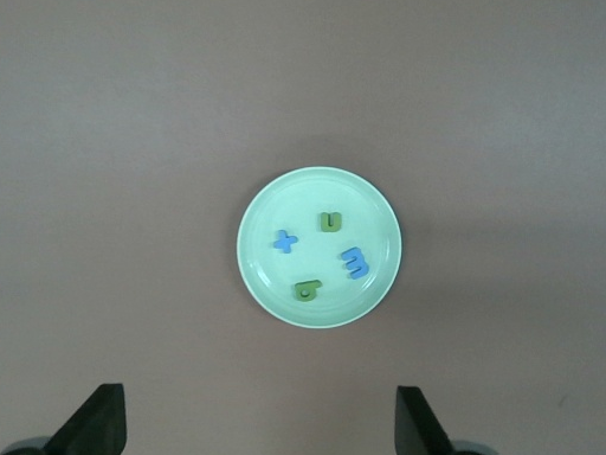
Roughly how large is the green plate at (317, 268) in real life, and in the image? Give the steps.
True size ≈ 20.0 cm
Opposite edges: (237, 247), (400, 247)
Apparent size = 400 - 237 = 163 px
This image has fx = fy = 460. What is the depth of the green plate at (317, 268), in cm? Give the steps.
Distance = focal length * true size / apparent size = 460 * 20.0 / 163 = 56.4 cm
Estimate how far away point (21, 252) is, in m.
0.585
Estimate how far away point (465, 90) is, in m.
0.556
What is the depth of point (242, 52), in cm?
54.9
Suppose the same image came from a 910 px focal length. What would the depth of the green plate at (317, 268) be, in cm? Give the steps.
Distance = focal length * true size / apparent size = 910 * 20.0 / 163 = 111.7 cm
